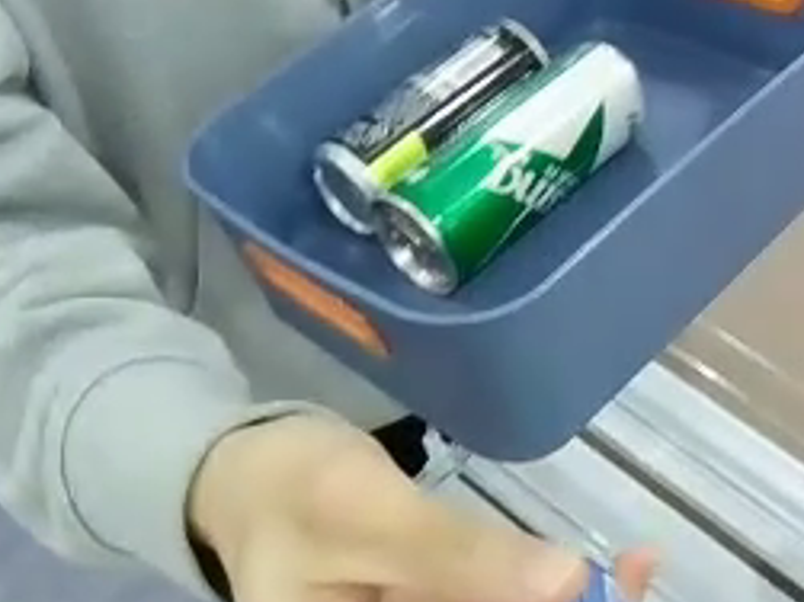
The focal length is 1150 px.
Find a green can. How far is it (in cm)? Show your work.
Location: (565, 123)
Opposite edges: (477, 120), (550, 210)
Size in the image = √((550 − 477)² + (210 − 120)²) = 116 px
Actual size ≈ 5.0 cm
Depth = focal length × actual size ÷ size in the image = 1150 × 5.0 ÷ 116 = 49.6 cm
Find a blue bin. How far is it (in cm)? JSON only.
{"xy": [578, 337], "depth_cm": 41.5}
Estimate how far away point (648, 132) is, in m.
0.530
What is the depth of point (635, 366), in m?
0.456
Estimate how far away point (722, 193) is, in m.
0.434
